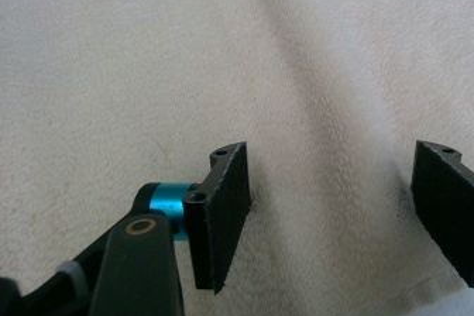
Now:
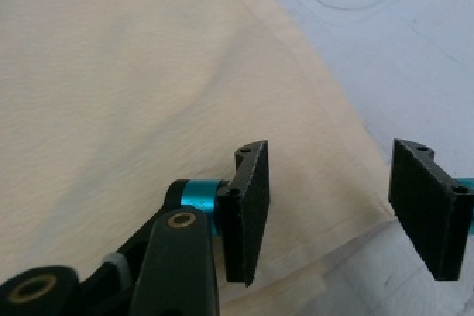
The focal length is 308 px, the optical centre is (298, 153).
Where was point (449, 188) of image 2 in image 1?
on the gripper
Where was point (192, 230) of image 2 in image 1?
on the gripper
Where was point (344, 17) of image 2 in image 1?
out of view
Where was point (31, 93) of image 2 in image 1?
out of view
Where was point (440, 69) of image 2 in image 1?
out of view
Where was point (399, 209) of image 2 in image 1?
on the gripper
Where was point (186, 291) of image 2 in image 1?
on the gripper
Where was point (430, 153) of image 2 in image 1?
on the gripper
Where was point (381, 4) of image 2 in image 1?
out of view
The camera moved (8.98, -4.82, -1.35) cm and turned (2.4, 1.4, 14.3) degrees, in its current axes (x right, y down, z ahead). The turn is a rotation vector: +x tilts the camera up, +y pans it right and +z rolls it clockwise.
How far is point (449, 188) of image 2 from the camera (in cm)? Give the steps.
In image 1: it moves with the camera, so can't triangulate
Depth by eye ~ 7.1 cm
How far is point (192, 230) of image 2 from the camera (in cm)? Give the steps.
In image 1: it moves with the camera, so can't triangulate
Depth by eye ~ 6.4 cm
